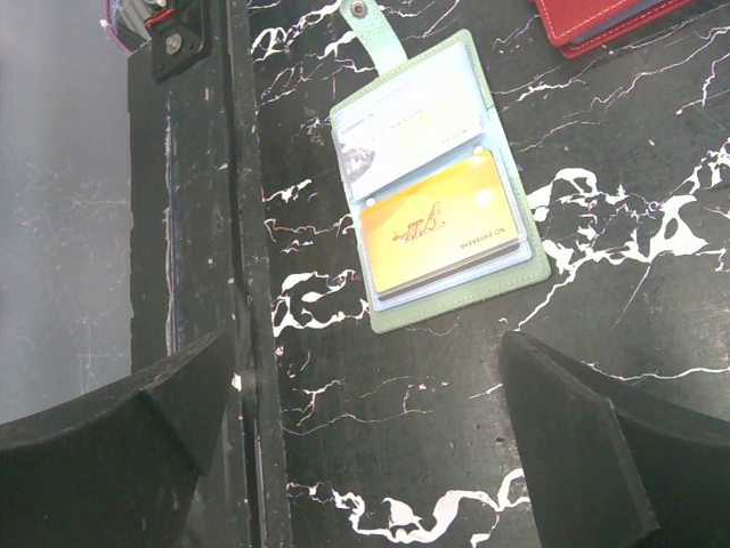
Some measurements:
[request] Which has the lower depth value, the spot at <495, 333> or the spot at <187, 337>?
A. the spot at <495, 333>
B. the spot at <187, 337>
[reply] A
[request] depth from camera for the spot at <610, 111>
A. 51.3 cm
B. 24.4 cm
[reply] B
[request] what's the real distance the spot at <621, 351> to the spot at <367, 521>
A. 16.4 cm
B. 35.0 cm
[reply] A
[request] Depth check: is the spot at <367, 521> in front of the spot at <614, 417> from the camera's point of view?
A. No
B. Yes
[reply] A
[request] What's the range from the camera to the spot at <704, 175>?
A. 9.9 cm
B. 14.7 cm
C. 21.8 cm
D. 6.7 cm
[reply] C
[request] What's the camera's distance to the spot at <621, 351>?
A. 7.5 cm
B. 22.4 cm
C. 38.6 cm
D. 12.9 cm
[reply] B
